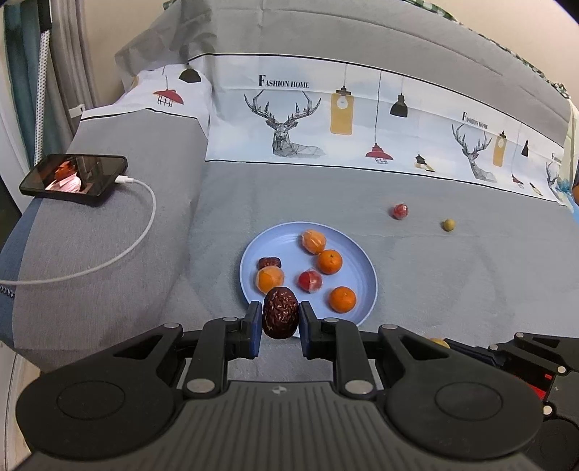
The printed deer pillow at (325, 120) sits 622 mm from the camera.
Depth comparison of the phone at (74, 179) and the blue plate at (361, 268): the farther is the blue plate.
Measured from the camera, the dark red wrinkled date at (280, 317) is 136 mm away.
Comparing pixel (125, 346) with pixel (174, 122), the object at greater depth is pixel (174, 122).
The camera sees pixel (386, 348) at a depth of 83 mm.
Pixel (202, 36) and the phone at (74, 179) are 477 mm apart.
